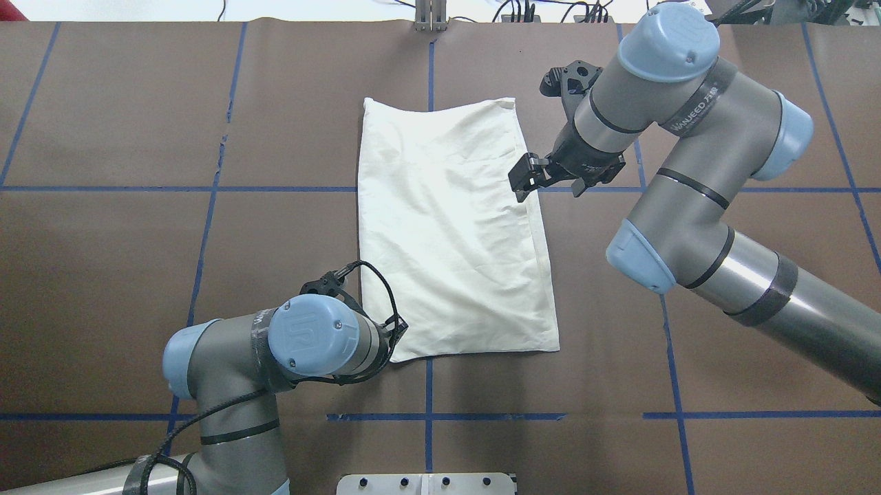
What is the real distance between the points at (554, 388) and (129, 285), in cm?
73.6
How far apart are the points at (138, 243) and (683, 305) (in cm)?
95.9
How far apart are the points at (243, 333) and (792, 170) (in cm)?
100.7
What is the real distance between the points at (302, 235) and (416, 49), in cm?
46.7
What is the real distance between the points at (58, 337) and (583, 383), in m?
0.864
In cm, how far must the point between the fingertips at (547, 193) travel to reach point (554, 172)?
9.2
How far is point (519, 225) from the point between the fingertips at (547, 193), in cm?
14.9
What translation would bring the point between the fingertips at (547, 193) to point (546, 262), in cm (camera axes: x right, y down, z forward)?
2.3, 10.7, 11.7
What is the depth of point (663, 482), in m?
0.729
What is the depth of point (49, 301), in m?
0.817
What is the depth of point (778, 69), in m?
1.003
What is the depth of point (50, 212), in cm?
86.8
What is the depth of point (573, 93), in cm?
58.5
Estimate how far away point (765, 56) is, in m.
1.022
